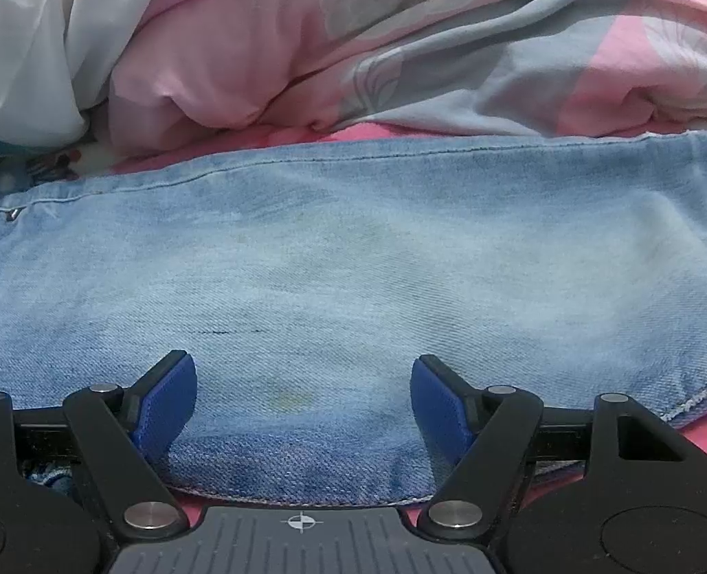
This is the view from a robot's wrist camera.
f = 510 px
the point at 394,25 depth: 10.7 inches
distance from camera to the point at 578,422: 3.6 inches
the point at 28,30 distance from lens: 8.1 inches
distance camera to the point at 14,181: 12.5 inches
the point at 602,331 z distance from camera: 6.1 inches
